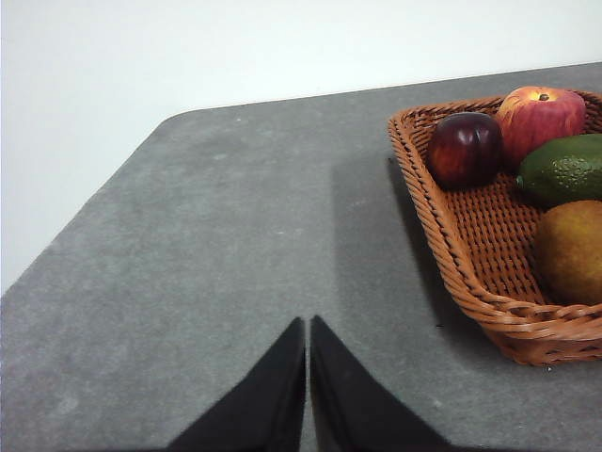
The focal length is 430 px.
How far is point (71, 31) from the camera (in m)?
0.665
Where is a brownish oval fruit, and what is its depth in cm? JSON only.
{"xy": [570, 250], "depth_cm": 23.7}
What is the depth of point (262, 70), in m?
0.687
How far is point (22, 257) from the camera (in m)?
0.858
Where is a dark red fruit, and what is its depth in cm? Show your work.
Position in the image: (464, 149)
Edge pixels: (465, 112), (465, 189)
Apparent size = 189 - 112 = 77 px
Physical size ≈ 6.5 cm
Distance = focal length × physical size / apparent size = 430 × 6.5 / 77 = 36.3 cm
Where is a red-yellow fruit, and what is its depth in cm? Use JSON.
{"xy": [542, 113], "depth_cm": 34.3}
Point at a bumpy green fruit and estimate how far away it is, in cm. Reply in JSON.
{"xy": [563, 169], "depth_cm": 30.9}
